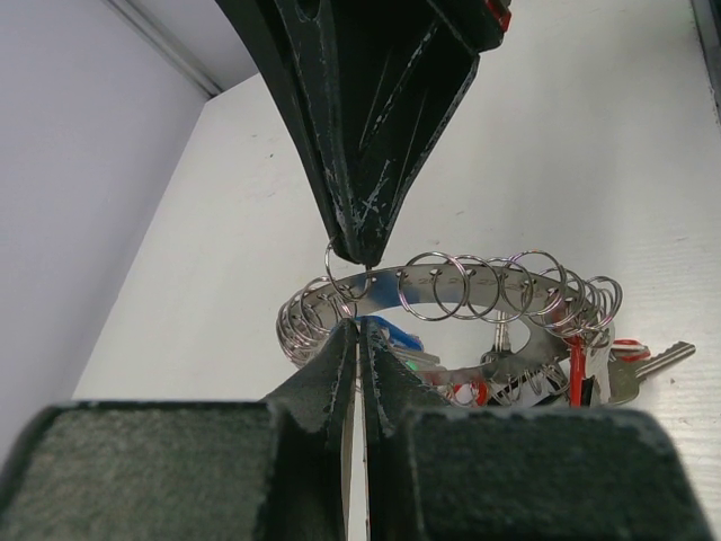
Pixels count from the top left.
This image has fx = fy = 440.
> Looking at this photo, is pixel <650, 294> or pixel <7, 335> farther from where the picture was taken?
Pixel <7, 335>
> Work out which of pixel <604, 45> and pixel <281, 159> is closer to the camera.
Pixel <604, 45>
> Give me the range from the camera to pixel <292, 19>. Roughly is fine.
0.12 m
